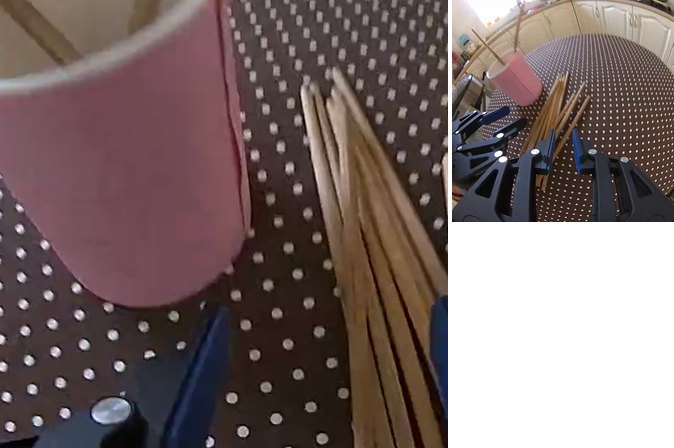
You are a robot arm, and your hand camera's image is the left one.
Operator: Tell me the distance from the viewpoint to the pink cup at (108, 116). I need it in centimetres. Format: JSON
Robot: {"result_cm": 11.3}
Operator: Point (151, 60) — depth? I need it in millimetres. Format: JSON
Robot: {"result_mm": 108}
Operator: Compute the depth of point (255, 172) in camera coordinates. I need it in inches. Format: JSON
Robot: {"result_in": 8.3}
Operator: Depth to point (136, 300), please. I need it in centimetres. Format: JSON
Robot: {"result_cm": 18.1}
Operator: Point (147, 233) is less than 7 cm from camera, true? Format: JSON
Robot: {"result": false}
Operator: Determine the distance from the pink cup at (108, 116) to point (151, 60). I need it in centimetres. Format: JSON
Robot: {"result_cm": 1.6}
